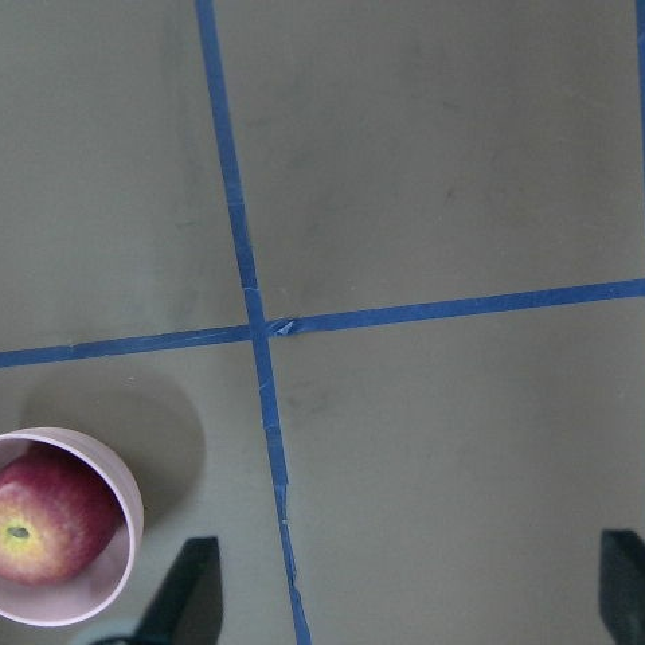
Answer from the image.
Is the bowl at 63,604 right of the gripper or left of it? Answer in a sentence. The bowl at 63,604 is positioned to the gripper's left.
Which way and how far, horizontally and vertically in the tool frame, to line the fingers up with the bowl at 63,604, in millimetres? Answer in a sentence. Aligning the claw with the bowl at 63,604 in the gripper's frame takes 192 mm to the left and 133 mm down.
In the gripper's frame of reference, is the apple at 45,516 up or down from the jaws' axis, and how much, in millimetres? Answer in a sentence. The up/down offset of the apple at 45,516 from the tool axis, in gripper coordinates, is 65 mm down.
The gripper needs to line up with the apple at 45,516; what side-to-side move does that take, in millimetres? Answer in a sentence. The left/right displacement of the apple at 45,516 relative to the tool tip is 185 mm to the left.
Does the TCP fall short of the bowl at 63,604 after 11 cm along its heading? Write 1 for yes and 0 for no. 1
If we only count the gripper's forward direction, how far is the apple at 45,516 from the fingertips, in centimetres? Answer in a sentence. The forward offset of the apple at 45,516 from the gripper's fingertips along the approach axis is 17.0 cm.
